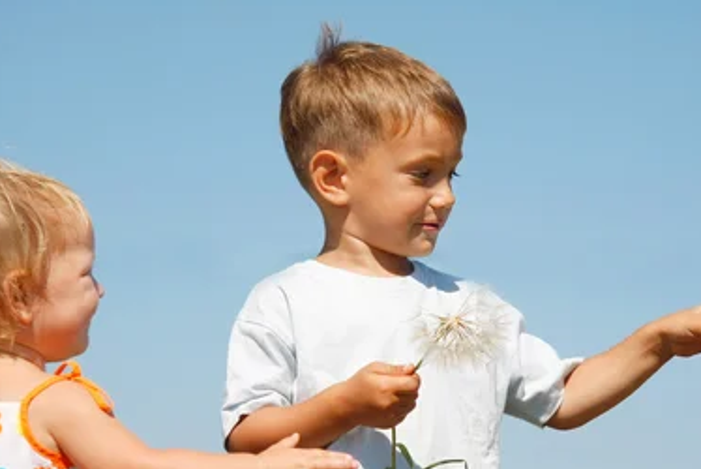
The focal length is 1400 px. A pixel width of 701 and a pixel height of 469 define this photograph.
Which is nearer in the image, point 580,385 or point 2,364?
point 2,364

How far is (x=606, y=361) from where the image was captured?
15.1 feet

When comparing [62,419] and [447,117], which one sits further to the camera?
[447,117]

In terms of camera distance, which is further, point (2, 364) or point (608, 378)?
point (608, 378)

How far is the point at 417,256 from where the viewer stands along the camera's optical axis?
4418 mm

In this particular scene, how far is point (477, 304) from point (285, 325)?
0.60 m

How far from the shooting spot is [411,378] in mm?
3767

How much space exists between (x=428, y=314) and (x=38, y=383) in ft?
3.91

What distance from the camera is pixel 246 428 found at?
4.07 metres

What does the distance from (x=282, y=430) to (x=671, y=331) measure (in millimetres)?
1376

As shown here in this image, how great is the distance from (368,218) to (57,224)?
105 cm

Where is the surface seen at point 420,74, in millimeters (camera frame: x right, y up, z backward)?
(230, 523, -4579)

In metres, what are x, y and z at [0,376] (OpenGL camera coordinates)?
(-0.94, -0.38, -3.75)

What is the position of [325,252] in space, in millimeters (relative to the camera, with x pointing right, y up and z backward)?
(-83, -58, -4582)

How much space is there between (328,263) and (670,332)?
3.72 ft

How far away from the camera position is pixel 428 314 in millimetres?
4232

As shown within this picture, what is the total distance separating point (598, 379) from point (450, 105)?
1.02 m

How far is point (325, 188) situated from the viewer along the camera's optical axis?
4.54 metres

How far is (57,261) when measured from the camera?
3.81 meters

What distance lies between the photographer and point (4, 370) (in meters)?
3.76

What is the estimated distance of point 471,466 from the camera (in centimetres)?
422
